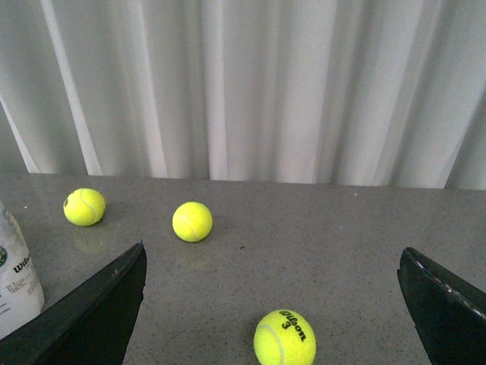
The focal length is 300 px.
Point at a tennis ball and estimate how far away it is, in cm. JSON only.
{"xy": [284, 341], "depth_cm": 30.7}
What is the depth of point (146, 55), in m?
0.563
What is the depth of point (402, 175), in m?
0.730
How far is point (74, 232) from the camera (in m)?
0.536
